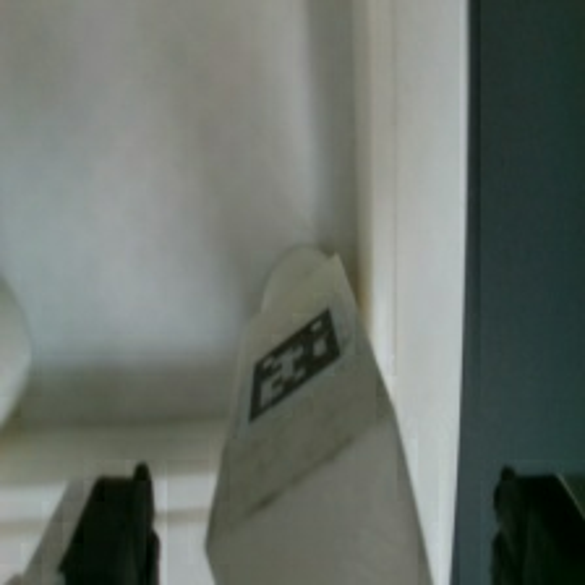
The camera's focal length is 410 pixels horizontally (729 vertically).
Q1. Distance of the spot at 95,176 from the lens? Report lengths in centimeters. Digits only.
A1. 13.9

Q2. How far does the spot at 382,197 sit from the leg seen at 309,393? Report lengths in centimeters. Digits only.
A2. 5.4

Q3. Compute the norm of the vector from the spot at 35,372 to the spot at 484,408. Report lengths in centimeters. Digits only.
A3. 16.5

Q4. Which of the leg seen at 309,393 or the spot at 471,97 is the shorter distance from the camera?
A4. leg seen at 309,393

